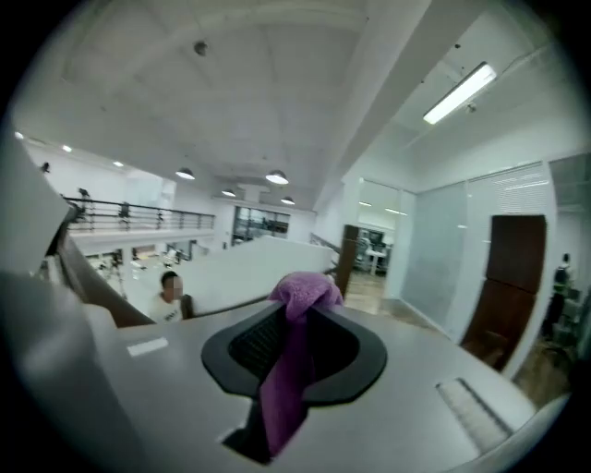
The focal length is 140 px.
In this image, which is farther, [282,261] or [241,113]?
[241,113]

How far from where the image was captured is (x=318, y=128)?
113.33 inches

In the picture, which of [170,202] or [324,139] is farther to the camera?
[170,202]

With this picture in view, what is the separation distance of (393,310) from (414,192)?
2.399 meters

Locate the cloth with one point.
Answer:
[300,295]

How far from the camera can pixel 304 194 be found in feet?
22.653

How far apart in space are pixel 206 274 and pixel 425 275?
11.751 feet

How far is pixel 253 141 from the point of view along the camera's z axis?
3718 millimetres

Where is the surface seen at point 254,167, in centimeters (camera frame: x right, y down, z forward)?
(-184.6, -274.9, 541.9)

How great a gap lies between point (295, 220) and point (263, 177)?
2.788 metres

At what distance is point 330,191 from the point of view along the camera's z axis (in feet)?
10.767

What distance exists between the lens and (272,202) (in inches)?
283.87

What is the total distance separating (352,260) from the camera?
1383mm

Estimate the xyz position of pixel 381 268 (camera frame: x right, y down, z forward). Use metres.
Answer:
(2.897, 1.238, 4.309)

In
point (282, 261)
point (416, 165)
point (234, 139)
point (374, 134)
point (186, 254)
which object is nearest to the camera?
point (374, 134)

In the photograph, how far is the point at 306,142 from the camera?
3483mm

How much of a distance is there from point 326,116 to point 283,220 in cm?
589.6

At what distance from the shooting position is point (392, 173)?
239.4 centimetres
